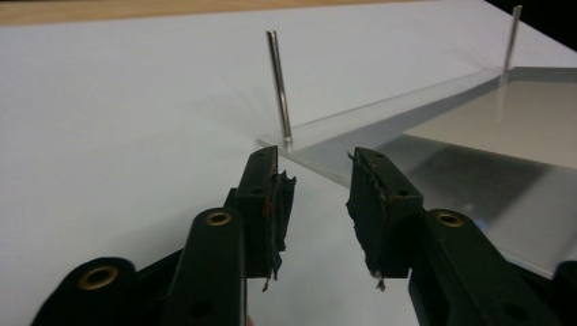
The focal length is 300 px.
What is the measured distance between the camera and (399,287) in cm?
15.1

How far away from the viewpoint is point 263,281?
0.140 meters

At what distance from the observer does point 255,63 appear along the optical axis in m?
0.257

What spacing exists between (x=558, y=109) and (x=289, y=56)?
27.4cm

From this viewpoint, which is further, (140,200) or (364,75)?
(364,75)

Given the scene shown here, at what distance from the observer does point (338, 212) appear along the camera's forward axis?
6.85 inches

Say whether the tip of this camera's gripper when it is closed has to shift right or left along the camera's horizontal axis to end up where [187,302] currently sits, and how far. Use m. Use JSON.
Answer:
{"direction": "left", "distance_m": 0.027}

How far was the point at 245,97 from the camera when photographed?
22.4 centimetres

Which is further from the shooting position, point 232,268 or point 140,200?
point 140,200

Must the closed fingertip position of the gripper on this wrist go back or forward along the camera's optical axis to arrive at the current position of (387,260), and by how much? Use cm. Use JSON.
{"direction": "back", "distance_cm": 3.7}

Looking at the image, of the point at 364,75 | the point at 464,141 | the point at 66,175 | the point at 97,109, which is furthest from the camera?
the point at 364,75

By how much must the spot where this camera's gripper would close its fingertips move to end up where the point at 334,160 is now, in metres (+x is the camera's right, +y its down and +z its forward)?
(0.021, -0.008, 0.085)

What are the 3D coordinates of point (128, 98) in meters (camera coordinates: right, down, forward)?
(-0.108, -0.044, 0.199)

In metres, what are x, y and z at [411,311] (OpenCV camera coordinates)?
(0.062, 0.074, 0.145)

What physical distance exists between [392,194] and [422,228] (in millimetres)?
10

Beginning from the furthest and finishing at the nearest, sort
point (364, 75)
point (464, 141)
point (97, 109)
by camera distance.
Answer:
point (364, 75), point (464, 141), point (97, 109)

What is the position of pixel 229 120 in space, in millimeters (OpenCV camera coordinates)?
(-40, -29, 205)

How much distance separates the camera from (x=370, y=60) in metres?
0.303

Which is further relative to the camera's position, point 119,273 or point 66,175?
point 66,175

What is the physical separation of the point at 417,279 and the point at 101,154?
17.0cm

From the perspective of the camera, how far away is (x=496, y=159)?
22.2 centimetres

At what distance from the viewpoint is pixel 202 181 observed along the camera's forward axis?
0.168 metres

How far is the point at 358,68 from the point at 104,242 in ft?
0.827

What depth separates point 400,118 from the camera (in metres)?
0.245

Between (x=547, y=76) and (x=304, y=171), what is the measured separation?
1.148ft

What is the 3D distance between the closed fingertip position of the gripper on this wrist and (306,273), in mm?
60

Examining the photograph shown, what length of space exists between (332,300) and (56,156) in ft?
0.539
